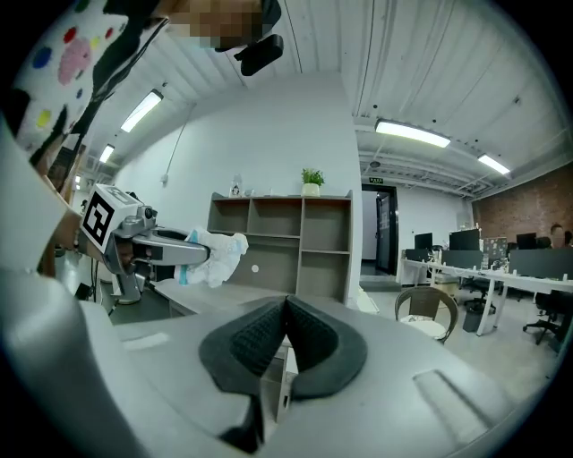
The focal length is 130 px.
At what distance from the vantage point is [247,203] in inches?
34.30

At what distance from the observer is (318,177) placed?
71.3 centimetres

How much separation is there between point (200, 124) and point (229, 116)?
442 millimetres

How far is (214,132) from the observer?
3.647ft

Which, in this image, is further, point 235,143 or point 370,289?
point 370,289

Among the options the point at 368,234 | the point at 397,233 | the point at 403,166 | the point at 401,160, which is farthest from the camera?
the point at 368,234

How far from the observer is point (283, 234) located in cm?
84.1

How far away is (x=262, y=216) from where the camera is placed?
2.904 feet

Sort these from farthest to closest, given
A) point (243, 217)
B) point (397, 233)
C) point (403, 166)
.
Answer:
point (397, 233)
point (403, 166)
point (243, 217)

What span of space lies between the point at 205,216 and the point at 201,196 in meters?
0.192

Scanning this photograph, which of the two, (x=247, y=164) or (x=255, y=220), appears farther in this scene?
(x=247, y=164)

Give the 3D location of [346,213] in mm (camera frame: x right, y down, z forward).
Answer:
(358, -81, 750)

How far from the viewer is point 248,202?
2.783 ft

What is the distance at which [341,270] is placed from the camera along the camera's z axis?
2.438 ft

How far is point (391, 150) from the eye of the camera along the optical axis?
2086 mm

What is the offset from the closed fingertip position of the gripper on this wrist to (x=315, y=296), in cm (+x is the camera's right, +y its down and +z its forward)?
(18.6, 37.2, 65.1)

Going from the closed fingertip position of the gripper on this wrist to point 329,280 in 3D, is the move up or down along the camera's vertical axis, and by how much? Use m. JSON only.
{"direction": "down", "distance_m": 0.267}

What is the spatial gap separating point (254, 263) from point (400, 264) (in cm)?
378.0

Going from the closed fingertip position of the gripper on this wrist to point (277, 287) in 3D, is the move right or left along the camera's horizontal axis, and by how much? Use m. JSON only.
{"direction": "left", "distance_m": 0.045}

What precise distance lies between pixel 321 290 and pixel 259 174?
883 millimetres

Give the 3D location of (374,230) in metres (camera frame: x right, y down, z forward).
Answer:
(2.707, 0.099, 3.679)

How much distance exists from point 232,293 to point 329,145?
3.803ft

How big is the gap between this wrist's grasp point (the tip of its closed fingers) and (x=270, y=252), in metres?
0.759

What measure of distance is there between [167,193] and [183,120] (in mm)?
1204

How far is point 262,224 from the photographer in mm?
879

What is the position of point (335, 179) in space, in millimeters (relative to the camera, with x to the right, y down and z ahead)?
(319, -311, 819)

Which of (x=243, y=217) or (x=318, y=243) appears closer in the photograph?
(x=318, y=243)
